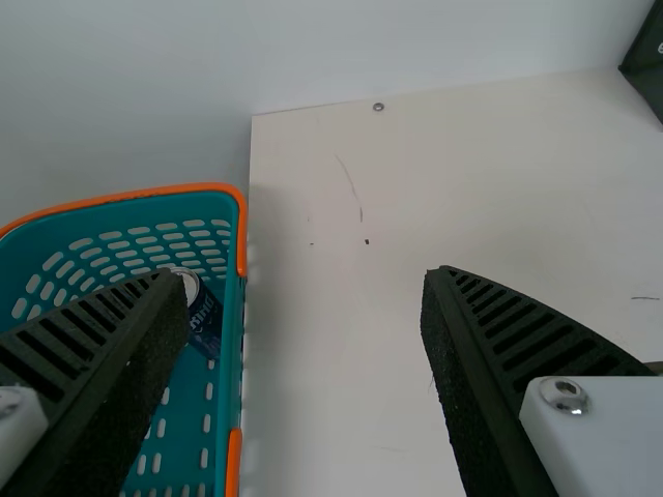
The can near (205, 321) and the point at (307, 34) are 338 millimeters apart.
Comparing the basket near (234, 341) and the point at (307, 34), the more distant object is the point at (307, 34).
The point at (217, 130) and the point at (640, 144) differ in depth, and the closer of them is the point at (640, 144).
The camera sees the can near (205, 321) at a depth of 417 millimeters.
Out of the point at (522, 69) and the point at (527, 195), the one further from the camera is the point at (522, 69).
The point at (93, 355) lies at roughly 82 millimeters from the camera.
